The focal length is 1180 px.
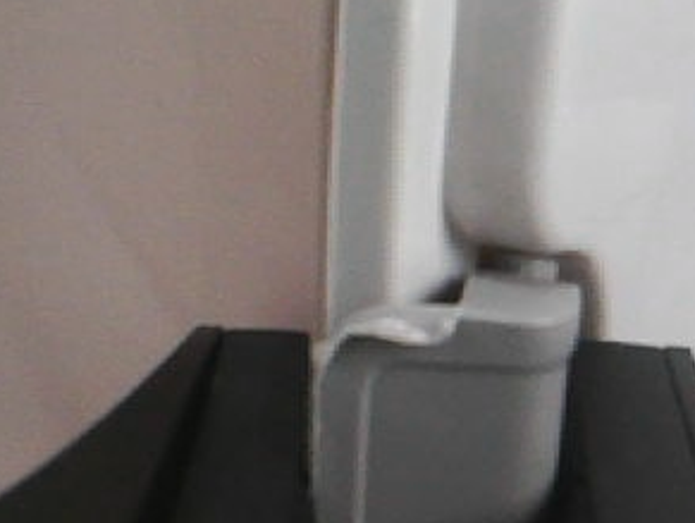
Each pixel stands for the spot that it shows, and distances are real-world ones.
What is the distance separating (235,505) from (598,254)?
5.0 cm

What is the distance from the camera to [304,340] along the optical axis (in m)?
0.110

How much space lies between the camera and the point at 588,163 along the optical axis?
4.51 inches

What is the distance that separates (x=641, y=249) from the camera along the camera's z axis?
5.01 inches

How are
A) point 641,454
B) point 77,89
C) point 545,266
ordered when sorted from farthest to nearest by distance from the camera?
point 77,89, point 545,266, point 641,454

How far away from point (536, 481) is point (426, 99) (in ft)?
0.115

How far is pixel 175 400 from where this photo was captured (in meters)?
0.100

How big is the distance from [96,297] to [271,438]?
2.41 inches

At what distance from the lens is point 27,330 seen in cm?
17.1

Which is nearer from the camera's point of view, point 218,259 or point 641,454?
point 641,454

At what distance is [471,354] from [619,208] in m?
0.030

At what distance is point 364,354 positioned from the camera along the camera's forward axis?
0.340ft

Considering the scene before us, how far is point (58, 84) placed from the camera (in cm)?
14.5

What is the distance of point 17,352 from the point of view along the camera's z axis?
6.92 inches

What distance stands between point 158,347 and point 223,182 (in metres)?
0.027

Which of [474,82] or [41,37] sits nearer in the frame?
[474,82]

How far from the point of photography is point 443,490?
0.103 m

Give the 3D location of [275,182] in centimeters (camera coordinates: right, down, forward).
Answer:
(-0.7, -0.8, 11.5)

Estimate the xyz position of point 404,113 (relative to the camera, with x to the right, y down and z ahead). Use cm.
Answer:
(0.5, -1.3, 10.6)

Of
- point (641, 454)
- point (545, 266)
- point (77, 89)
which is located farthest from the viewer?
point (77, 89)

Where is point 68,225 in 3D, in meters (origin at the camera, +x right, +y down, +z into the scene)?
(-0.035, -0.005, 0.152)

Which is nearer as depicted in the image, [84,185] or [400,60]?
[400,60]
